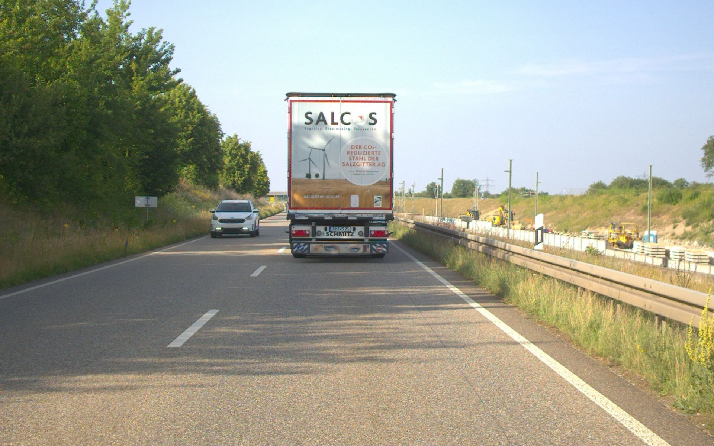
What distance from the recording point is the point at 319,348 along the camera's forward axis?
1326cm

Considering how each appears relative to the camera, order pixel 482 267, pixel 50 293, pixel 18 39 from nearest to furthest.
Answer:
pixel 50 293 < pixel 482 267 < pixel 18 39

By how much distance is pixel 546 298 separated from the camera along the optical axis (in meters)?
17.2

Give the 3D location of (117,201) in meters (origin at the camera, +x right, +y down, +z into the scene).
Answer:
(-9.45, -0.68, 50.72)

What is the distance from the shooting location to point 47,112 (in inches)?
1622

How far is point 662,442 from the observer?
8214 millimetres

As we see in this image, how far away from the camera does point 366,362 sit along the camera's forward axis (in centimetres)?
1213

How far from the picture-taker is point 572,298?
16.2m

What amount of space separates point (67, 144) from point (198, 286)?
768 inches

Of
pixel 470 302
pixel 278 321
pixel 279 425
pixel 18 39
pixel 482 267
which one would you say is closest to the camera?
pixel 279 425

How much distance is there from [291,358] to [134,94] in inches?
1858

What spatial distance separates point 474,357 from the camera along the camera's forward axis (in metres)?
12.6

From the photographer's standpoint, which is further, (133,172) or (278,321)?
(133,172)

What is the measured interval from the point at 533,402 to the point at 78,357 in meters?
4.86

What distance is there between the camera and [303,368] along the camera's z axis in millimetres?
11709

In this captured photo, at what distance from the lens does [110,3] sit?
55.4m

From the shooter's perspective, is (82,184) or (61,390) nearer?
(61,390)

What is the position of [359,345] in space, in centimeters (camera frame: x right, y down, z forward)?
(6, 134, 1358)

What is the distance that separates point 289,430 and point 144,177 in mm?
55194

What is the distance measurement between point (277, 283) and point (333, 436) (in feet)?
49.7

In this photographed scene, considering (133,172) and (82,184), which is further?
(133,172)

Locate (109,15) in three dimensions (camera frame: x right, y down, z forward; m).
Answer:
(-10.33, -8.49, 53.62)

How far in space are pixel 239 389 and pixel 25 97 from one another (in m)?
32.1
